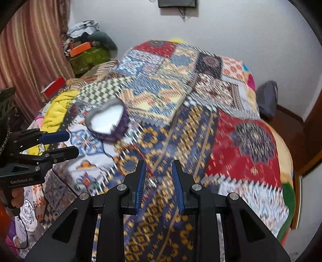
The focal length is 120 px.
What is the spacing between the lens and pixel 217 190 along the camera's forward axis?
0.476ft

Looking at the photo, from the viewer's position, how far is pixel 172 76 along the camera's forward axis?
51.9 cm

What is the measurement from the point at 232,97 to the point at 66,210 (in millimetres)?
568

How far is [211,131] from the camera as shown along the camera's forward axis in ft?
0.764

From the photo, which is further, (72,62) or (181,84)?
(72,62)

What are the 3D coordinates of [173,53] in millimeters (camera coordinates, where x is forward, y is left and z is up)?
(607, -93, 459)

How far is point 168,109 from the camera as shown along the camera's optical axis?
0.872 ft

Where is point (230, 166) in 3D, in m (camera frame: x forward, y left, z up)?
(0.165, -0.115, -0.052)

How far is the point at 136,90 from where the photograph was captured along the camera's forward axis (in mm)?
313

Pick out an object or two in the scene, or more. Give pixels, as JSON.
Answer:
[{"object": "thin red thread", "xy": [151, 181]}]

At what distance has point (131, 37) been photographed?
1.236m

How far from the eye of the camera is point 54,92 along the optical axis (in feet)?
2.875

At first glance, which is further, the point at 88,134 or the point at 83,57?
the point at 83,57

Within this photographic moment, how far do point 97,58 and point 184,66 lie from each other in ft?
4.611

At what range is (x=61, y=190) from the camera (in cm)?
17.2

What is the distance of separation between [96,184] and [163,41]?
0.846m

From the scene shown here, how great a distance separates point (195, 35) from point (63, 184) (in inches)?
60.45

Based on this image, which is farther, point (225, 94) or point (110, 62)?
point (110, 62)
